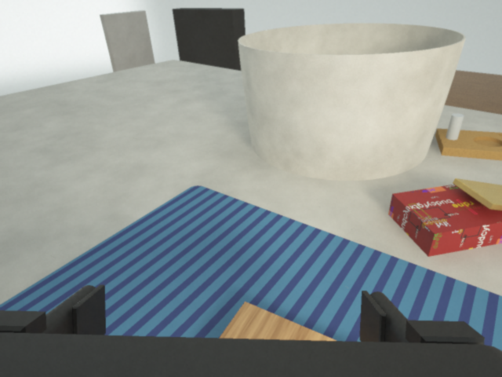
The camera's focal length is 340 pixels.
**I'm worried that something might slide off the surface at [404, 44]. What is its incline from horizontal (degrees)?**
approximately 87 deg

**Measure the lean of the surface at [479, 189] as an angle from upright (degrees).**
approximately 75 deg

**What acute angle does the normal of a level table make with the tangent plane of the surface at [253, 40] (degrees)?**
approximately 2 deg

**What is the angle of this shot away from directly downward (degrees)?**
approximately 59 deg

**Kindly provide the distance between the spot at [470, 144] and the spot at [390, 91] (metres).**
approximately 0.173 m

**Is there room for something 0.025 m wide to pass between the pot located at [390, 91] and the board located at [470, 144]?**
no

